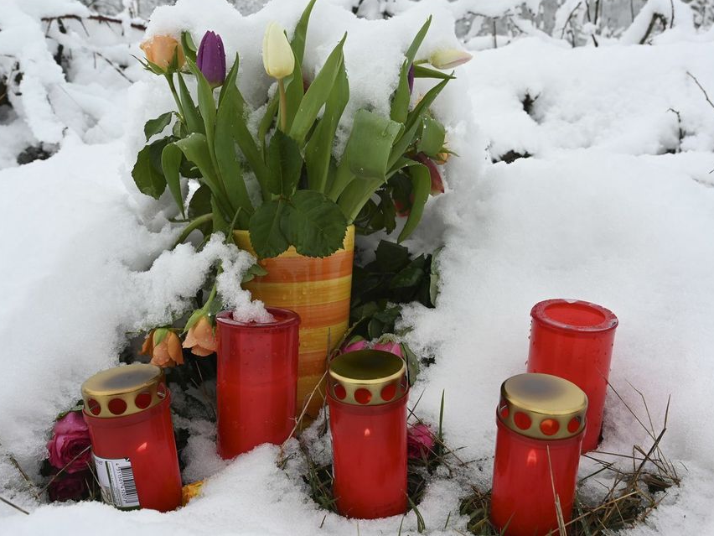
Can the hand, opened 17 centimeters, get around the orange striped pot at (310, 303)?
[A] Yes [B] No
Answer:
[A] Yes
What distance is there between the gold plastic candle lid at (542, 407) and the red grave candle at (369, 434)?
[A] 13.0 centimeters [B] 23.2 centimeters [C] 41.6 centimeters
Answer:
[A] 13.0 centimeters
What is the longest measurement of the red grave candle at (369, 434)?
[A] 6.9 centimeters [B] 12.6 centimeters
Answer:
[B] 12.6 centimeters
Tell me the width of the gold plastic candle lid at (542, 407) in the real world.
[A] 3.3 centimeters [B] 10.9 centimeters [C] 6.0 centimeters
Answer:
[C] 6.0 centimeters
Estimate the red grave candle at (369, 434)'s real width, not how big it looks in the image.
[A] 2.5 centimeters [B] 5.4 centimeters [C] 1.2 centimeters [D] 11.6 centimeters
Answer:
[B] 5.4 centimeters
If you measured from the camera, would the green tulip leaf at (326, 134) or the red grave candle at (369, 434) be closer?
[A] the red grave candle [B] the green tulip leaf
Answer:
[A] the red grave candle
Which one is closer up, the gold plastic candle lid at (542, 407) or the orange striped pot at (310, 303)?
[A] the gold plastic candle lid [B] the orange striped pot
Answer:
[A] the gold plastic candle lid
